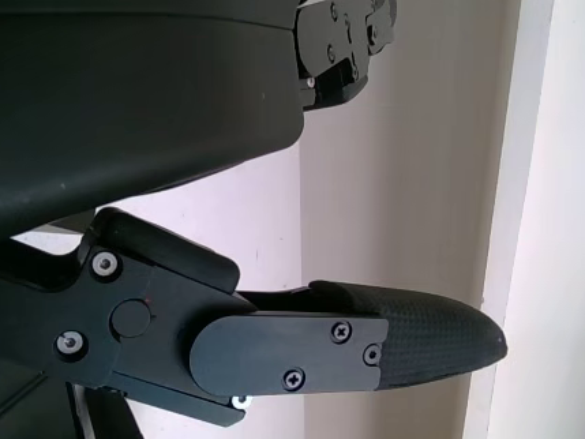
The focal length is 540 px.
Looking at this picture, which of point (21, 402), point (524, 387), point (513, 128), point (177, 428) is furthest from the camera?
point (524, 387)

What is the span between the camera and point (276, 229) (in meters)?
0.474

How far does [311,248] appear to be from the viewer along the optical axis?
0.545 metres

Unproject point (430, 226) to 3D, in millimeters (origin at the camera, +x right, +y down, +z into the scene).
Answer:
(129, 8, 515)

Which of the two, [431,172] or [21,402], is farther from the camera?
[431,172]

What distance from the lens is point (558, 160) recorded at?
0.468 meters

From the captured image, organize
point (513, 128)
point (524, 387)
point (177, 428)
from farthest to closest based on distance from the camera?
point (524, 387)
point (513, 128)
point (177, 428)

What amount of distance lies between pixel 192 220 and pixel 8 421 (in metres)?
0.195

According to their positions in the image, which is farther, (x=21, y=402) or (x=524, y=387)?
(x=524, y=387)

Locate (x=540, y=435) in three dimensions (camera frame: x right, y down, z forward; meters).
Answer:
(0.266, 0.233, 0.578)

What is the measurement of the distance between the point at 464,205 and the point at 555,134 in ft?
0.304

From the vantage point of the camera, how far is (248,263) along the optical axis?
1.375ft

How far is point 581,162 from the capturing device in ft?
1.532

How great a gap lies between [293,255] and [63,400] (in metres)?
0.374

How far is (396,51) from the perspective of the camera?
465 mm

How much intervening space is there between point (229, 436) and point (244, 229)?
0.539 ft

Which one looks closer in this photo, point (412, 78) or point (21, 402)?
point (21, 402)

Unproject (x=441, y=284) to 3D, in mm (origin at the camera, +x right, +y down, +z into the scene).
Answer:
(145, 64, 534)

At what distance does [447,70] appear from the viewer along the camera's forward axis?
18.19 inches

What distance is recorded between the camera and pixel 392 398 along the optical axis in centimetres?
60.3

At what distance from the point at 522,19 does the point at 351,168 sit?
18.0 cm

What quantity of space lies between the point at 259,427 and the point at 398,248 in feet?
0.705

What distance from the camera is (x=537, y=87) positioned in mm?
416
